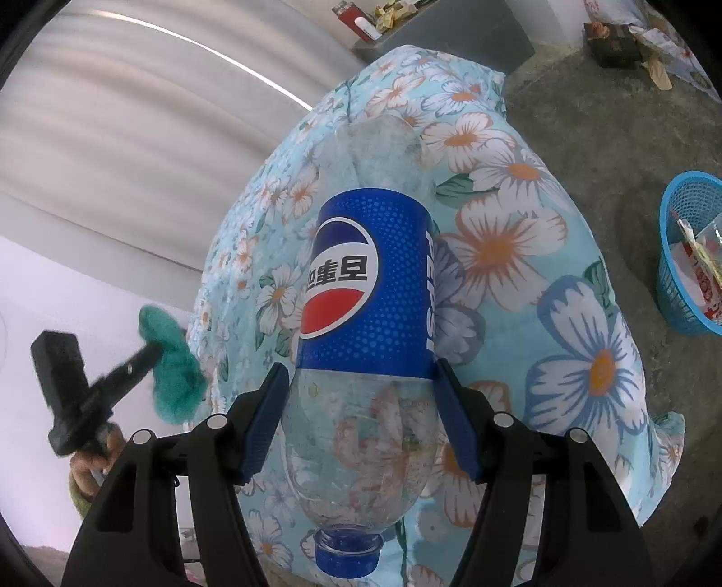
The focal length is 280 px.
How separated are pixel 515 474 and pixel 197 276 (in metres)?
1.690

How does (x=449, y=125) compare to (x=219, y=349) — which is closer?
(x=449, y=125)

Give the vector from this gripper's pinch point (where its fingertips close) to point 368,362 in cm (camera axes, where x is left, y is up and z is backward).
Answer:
(-0.2, 1.5, 3.7)

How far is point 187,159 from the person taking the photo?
951 mm

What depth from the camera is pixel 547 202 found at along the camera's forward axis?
0.108 metres

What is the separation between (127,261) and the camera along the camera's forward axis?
1.078 meters

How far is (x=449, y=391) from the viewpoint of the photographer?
0.291 feet

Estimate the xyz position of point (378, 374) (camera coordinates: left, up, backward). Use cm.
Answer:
(-0.7, -2.5, -9.1)

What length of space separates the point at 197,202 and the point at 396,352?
1.404 m

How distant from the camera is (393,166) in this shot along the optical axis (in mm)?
121

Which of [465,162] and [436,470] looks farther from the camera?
[465,162]

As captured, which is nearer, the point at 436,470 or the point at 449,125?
the point at 436,470

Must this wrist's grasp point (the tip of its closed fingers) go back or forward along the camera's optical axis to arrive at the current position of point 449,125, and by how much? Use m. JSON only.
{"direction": "forward", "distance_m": 0.038}

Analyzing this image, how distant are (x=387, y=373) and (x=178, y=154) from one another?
52.36 inches

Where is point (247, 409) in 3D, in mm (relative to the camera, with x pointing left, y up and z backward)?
(36, -36, -81)

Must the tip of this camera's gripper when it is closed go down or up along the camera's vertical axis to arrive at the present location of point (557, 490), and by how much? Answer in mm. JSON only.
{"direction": "down", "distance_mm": 18}

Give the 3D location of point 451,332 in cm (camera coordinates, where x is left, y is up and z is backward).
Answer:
(-4.4, -1.6, -12.6)

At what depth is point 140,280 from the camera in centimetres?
110.9

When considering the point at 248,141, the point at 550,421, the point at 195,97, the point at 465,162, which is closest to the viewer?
the point at 550,421

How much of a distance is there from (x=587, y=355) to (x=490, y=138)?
137 millimetres

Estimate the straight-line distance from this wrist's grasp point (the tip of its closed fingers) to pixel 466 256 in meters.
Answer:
0.079

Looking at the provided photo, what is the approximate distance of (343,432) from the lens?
8.2cm

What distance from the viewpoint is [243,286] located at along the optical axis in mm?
321

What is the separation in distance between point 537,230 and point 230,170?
1294 mm

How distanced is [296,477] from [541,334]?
0.108m

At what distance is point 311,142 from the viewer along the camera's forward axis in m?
0.312

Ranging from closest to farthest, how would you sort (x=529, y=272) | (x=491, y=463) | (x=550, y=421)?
(x=491, y=463) → (x=550, y=421) → (x=529, y=272)
